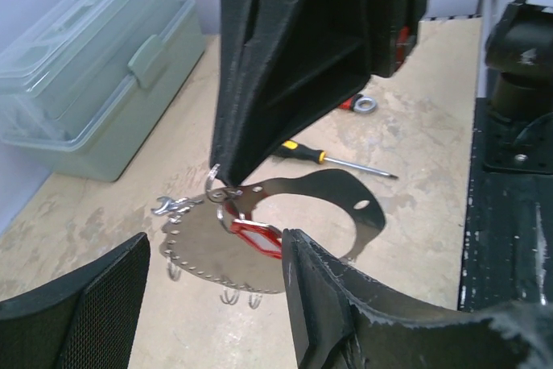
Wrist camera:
Operator: Which direction, right or left, do you sweep the screwdriver near [294, 151] to get it farther from the gripper, as the camera sees it?
Robot: right
Operator: With y measured upward from the image's bottom edge, which of the screwdriver near [294, 151] or the red tag near [257, 234] comes first when sorting by y ascending?
Robot: the red tag
